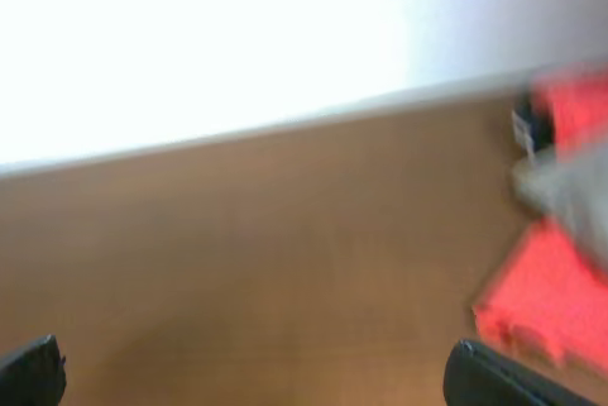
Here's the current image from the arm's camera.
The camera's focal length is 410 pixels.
The approach depth from the fingertips to the red garment at pixel (554,305) is about 0.149 m.
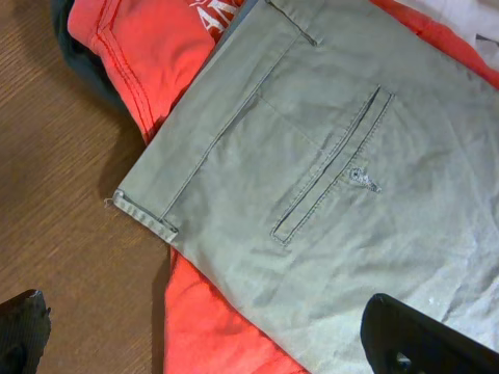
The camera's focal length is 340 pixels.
The approach depth from the fingertips to the khaki-grey trousers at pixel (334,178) is about 0.148 m.
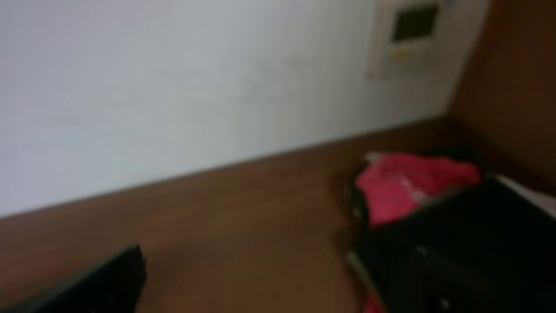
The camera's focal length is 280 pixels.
The approach depth from the fingertips to the red garment at pixel (404,178) is about 0.329 m.
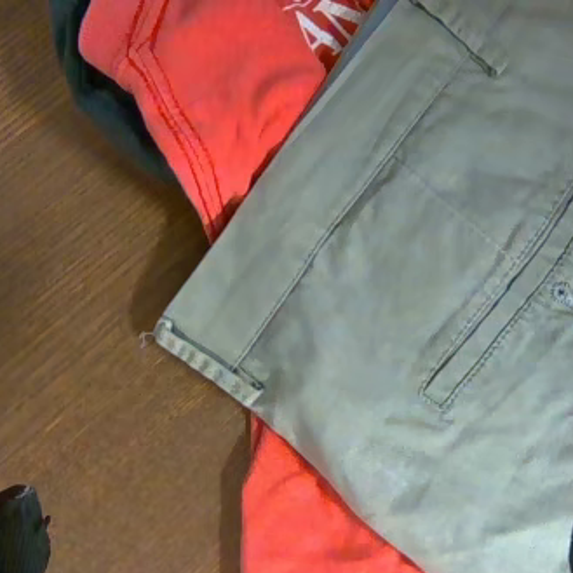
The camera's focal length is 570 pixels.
The approach depth from the fingertips to the khaki-grey trousers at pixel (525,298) is about 0.148 m.
